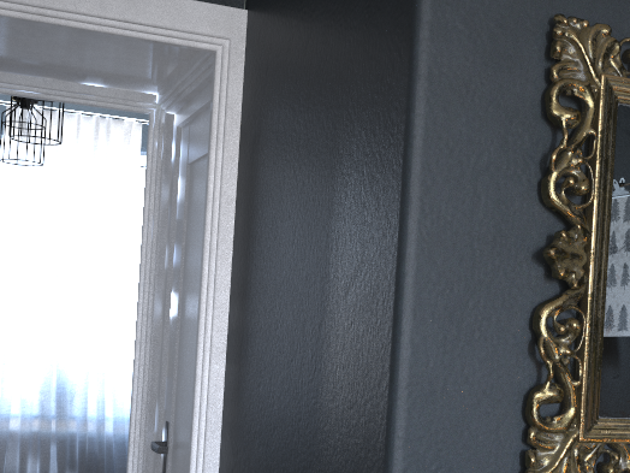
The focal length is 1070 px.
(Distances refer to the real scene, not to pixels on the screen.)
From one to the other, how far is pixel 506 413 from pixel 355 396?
0.26 metres

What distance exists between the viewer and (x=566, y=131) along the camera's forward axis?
1684mm

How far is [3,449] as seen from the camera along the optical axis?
6820 millimetres

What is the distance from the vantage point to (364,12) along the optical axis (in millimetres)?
1897

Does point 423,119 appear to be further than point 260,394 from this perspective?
No

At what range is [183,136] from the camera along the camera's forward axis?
3.53 meters

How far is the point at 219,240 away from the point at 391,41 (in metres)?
1.03

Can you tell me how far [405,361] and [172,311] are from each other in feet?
6.40

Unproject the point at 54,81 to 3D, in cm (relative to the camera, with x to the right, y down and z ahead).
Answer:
(-81, -48, 352)

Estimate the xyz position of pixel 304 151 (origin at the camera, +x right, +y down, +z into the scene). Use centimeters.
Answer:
(-2, -17, 217)

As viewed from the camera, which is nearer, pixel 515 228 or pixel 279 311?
pixel 515 228

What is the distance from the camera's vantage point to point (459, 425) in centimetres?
165

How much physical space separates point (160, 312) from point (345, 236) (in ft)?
5.82

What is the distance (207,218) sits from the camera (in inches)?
106

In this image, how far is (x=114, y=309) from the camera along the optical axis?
7077mm

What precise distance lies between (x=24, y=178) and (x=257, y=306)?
493cm

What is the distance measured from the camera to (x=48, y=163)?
7.07m

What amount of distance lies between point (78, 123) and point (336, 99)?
5.34 meters

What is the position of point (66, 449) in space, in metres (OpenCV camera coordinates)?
(-1.59, 1.37, 6.94)

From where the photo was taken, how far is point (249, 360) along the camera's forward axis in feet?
8.01

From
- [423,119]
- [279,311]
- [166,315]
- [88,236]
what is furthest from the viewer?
[88,236]

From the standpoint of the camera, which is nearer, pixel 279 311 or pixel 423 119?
pixel 423 119

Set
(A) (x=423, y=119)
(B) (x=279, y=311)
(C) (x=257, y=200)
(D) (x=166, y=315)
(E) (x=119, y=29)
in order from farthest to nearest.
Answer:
(D) (x=166, y=315)
(E) (x=119, y=29)
(C) (x=257, y=200)
(B) (x=279, y=311)
(A) (x=423, y=119)
